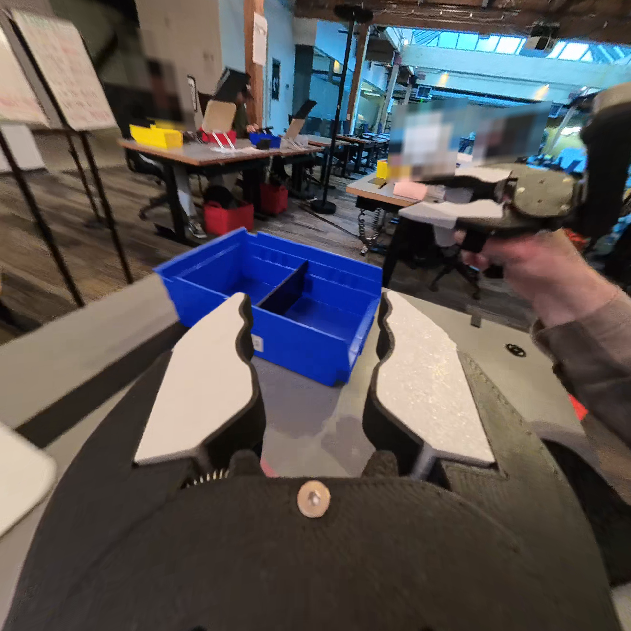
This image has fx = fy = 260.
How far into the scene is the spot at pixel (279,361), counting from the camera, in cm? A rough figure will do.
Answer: 38 cm.
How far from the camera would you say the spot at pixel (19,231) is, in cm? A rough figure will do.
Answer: 217 cm.
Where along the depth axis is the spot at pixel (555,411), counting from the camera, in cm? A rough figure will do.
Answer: 39 cm.
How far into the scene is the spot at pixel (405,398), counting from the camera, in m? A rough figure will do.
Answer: 0.07 m.
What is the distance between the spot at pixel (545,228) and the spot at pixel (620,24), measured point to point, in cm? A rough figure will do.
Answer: 759 cm.
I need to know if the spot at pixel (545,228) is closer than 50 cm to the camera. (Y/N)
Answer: Y.
